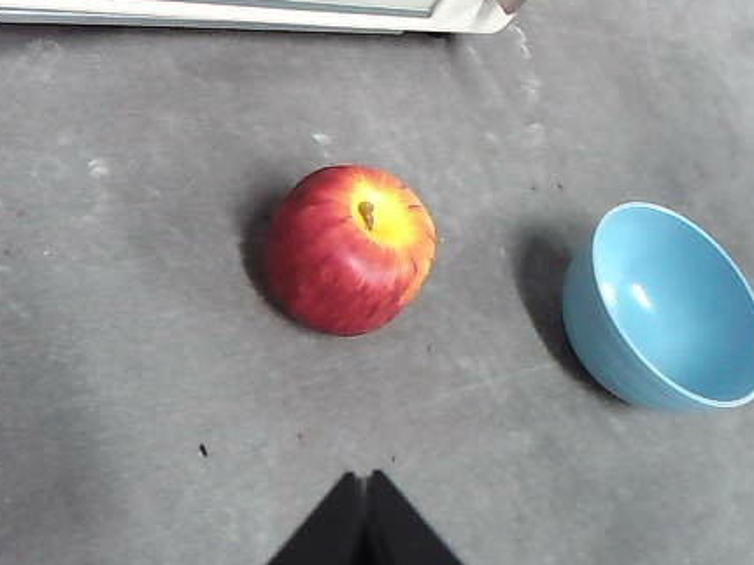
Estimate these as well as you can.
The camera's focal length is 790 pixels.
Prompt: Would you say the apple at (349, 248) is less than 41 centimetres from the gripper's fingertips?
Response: Yes.

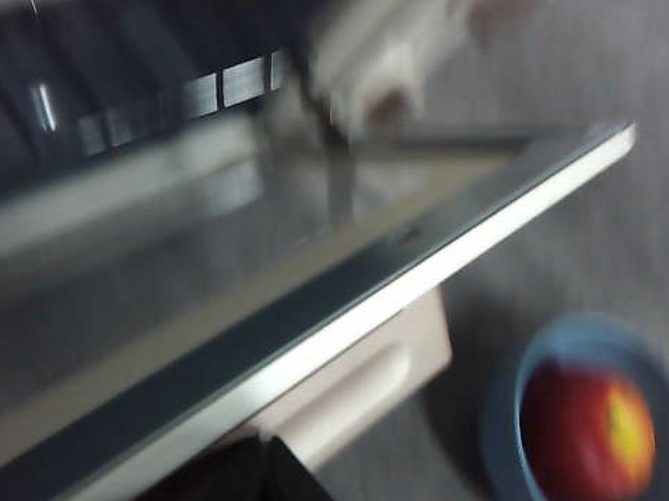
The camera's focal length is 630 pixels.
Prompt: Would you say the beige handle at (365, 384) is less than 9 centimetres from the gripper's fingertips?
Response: Yes.

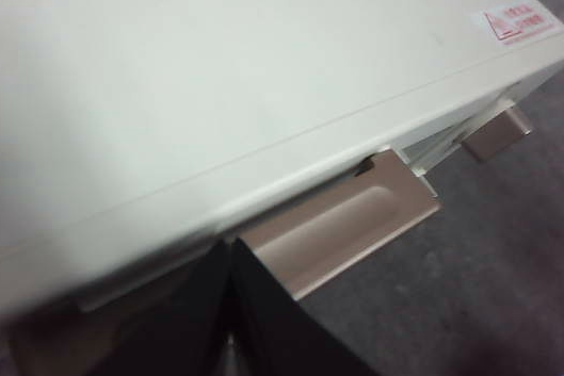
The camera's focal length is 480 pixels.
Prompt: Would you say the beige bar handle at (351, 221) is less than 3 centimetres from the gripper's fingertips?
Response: No.

